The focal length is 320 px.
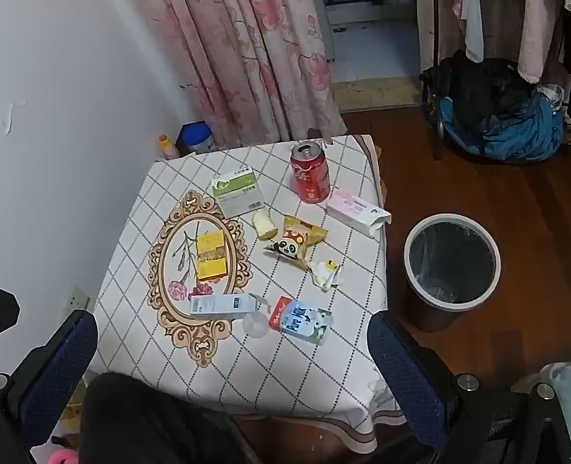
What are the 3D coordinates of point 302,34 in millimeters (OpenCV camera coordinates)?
(87, -720, 1028)

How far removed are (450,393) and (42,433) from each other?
0.112 meters

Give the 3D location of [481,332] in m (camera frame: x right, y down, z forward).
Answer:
(0.593, 0.295, 0.794)

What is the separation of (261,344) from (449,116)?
109.1 cm

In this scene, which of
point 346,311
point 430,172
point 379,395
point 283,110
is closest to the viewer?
point 379,395

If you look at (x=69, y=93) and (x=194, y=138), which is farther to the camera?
(x=194, y=138)

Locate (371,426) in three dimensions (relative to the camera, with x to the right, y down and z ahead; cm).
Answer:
(14.3, 29.5, 41.8)

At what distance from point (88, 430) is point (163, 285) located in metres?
0.320

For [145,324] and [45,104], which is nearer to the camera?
[145,324]

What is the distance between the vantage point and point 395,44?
1853mm

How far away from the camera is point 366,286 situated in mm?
511

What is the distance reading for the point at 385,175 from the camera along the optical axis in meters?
1.202

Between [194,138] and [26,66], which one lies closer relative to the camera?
[26,66]

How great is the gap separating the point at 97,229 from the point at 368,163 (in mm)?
855

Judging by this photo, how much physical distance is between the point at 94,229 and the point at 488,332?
1.277 metres

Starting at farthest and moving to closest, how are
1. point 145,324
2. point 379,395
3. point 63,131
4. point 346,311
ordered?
point 63,131 → point 145,324 → point 346,311 → point 379,395

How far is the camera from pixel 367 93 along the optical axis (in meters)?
1.544

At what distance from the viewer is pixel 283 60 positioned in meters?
1.115

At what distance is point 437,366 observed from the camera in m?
0.082

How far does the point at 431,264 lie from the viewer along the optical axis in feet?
2.811

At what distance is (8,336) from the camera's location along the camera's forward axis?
0.561 meters

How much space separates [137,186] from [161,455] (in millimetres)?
1029

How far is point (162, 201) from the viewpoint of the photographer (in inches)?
28.64
